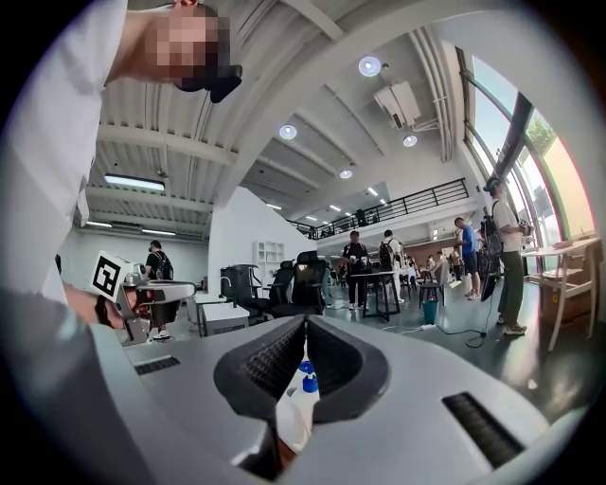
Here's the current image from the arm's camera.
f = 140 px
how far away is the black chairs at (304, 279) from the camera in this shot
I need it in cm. 193 cm.
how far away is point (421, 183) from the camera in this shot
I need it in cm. 487 cm.
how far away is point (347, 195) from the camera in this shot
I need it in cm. 744 cm.
